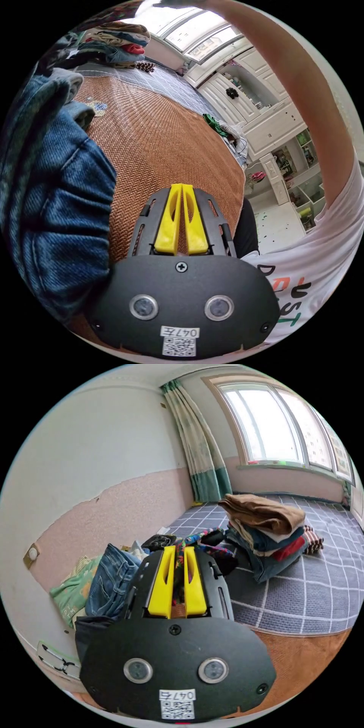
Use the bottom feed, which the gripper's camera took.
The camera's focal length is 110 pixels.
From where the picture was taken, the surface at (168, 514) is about 114 centimetres away.
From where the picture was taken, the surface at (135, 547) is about 43 centimetres away.
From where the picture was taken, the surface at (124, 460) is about 65 centimetres away.
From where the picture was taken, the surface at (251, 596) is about 36 centimetres away.
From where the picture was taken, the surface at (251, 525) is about 35 centimetres away.
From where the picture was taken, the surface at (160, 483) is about 98 centimetres away.
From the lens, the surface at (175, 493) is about 116 centimetres away.
